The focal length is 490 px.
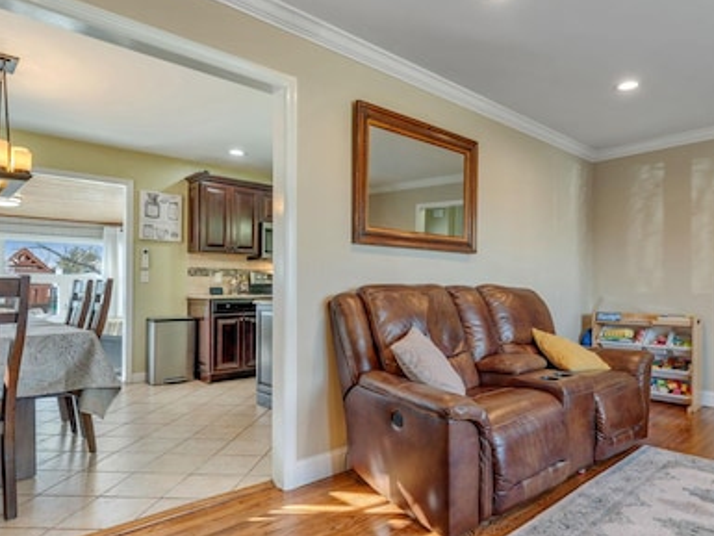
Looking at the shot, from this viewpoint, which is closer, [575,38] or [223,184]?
[575,38]

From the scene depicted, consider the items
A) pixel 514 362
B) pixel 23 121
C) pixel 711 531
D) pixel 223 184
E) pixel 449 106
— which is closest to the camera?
pixel 711 531

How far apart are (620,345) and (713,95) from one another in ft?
7.18

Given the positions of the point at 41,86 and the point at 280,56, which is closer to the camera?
the point at 280,56

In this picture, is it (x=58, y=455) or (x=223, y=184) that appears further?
(x=223, y=184)

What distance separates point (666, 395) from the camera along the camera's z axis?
159 inches

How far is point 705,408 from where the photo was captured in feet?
12.7

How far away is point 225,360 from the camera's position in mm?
5383

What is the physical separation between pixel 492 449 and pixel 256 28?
2280 mm

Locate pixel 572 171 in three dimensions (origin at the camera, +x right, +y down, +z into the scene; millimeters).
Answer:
(2133, -940, 4663)

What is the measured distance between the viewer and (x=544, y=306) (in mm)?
3650

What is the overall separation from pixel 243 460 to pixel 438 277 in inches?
67.8

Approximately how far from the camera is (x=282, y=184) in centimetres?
262

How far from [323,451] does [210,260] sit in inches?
152

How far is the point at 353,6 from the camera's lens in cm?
252

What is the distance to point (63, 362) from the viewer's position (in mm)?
2695

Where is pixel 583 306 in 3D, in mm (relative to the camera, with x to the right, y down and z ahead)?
(2324, 406, 4771)

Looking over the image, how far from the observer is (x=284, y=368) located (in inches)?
102

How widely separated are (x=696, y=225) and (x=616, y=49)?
2.23 meters

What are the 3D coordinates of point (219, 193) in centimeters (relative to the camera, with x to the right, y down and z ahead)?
(-154, -83, 580)

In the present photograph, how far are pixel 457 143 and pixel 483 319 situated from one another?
1274mm

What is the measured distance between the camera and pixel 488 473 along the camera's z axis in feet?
6.56

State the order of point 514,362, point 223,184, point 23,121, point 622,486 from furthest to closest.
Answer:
point 223,184 > point 23,121 > point 514,362 > point 622,486
